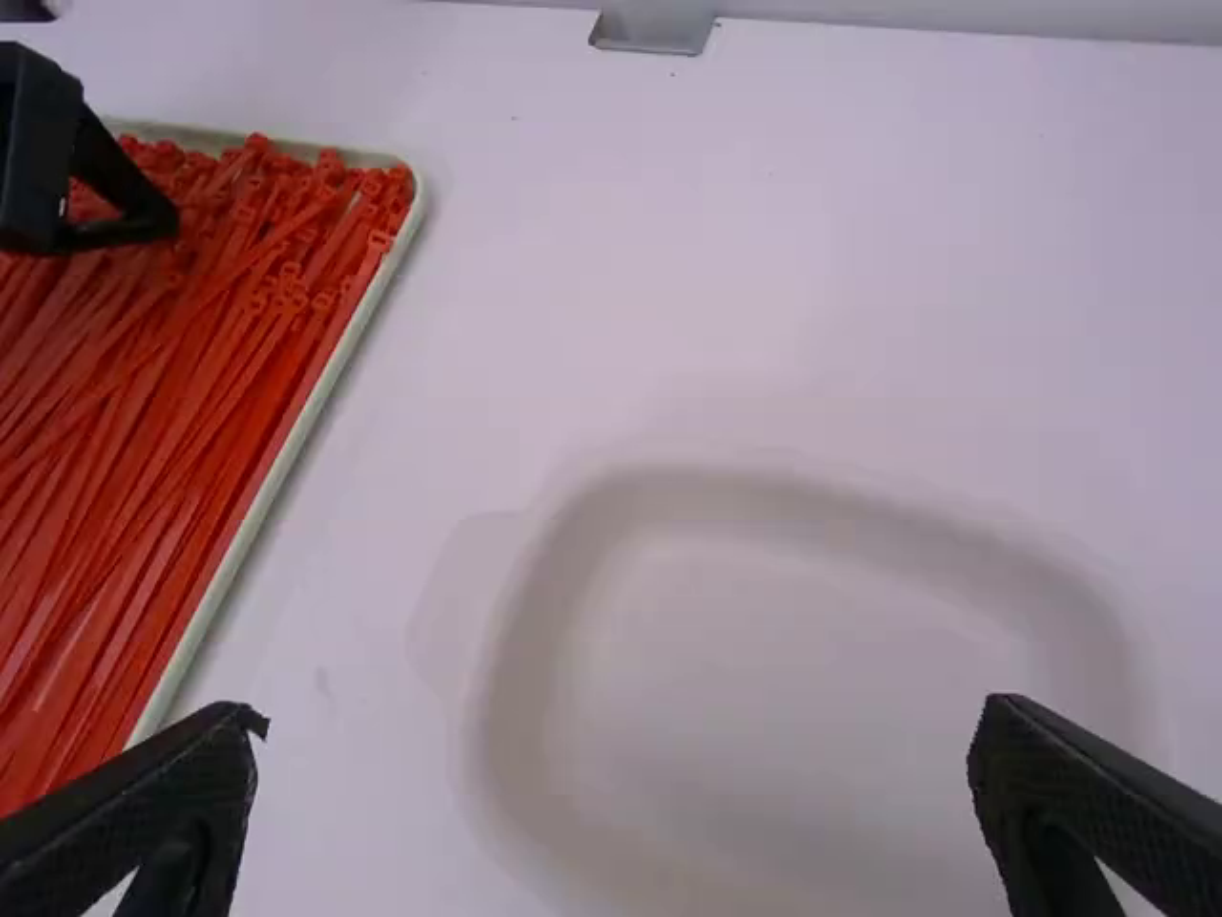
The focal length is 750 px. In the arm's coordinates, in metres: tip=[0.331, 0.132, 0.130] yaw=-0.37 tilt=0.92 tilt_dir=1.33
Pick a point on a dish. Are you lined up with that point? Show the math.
Dish: pixel (802, 669)
Spot straight below the gripper: (702, 796)
Gap right in the picture ≈ 0.035 m
Gap up in the picture ≈ 0.039 m
Picture right, in the arm's axes = (cos(yaw), sin(yaw)) = (cos(-0.37), sin(-0.37)) = (0.932, -0.362)
Picture up, in the arm's axes = (-sin(yaw), cos(yaw)) = (0.362, 0.932)
Move = gap right · picture right + gap up · picture up = 0.035 · (0.932, -0.362) + 0.039 · (0.362, 0.932) = (0.047, 0.024) m
Target = tip + move = (0.331, 0.132) + (0.047, 0.024) = (0.378, 0.156) m
Length of the move = √(0.047² + 0.024²) = 0.053 m
Lined up (within 0.02 m)? 0.053 ≥ 0.02, so no
